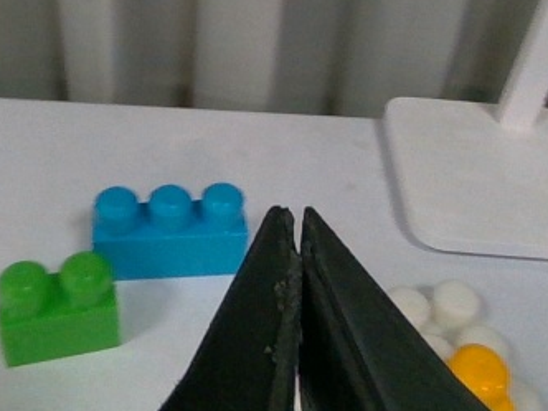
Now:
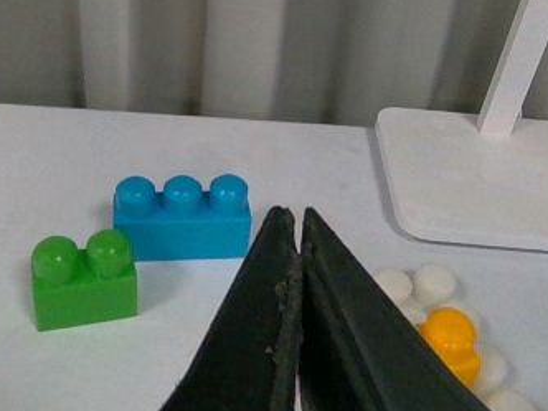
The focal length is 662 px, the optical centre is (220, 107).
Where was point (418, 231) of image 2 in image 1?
[434, 240]
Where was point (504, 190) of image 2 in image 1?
[528, 191]
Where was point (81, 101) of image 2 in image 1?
[63, 87]
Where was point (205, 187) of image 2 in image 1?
[196, 196]
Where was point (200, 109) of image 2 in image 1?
[192, 98]
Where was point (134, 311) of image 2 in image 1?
[116, 341]
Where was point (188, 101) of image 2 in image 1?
[180, 88]
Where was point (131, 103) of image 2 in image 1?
[116, 90]
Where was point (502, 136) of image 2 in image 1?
[524, 128]
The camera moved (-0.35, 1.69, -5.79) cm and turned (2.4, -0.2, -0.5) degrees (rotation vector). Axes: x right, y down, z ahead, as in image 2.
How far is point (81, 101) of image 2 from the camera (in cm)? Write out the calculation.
Match in image 1: (63, 87)
Lens distortion: small
Without the rotation = (63, 87) rotated by (-2.4, 0.2, 0.5) degrees = (66, 113)
Parallax in x = 66 - 81 = -15 px
Pixels from centre = 66 - 220 = -154 px
Depth = (focal length * move right - pixels from centre * move ahead) / parallax = (662 * (-0.35) - (-154) * (-5.79)) / (-15) = (-231.7 - 891.66) / (-15) = -1123.36 / (-15) = 74.9 cm
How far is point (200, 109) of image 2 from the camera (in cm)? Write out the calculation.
Match in image 1: (192, 98)
Lens distortion: small
Without the rotation = (192, 98) rotated by (-2.4, 0.2, 0.5) degrees = (194, 126)
Parallax in y = 126 - 109 = 17 px
Pixels from centre = 126 - 107 = 19 px
Depth = (focal length * move down - pixels from centre * move ahead) / parallax = (662 * 1.69 - 19 * (-5.79)) / 17 = (1118.78 - (-110.01)) / 17 = 1228.79 / 17 = 72.3 cm
